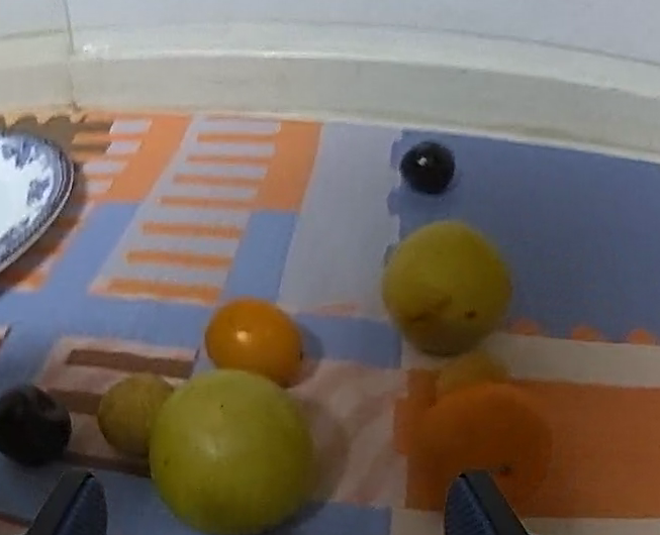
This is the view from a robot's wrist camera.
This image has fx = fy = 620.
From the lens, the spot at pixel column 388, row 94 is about 16.2 in away.
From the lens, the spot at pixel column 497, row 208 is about 13.0 in away.
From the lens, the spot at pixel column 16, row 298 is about 10.3 in away.
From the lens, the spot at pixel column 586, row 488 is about 7.5 in away.
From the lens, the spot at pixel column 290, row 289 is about 10.7 in away.
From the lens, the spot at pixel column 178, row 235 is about 11.9 in away.
